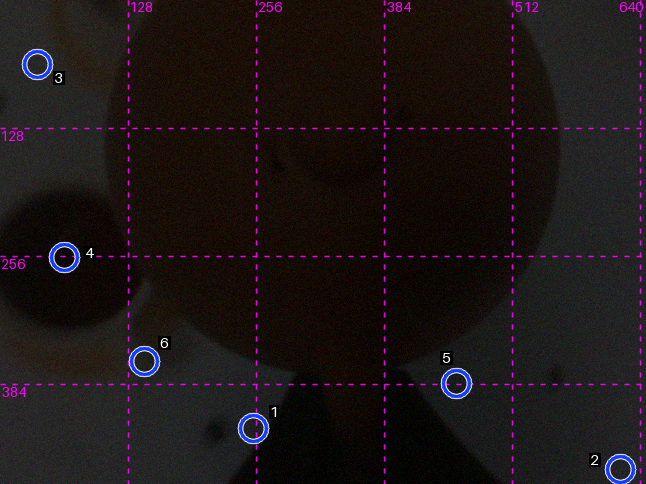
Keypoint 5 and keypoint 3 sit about 9 inches from each other.
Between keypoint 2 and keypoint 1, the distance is 7 inches.
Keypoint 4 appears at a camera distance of 9 inches.
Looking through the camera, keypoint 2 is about 12 inches away.
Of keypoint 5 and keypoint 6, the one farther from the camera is keypoint 5.
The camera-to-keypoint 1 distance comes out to 10 inches.
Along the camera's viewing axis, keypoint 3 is 10 inches out.
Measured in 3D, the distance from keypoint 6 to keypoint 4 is 2 inches.
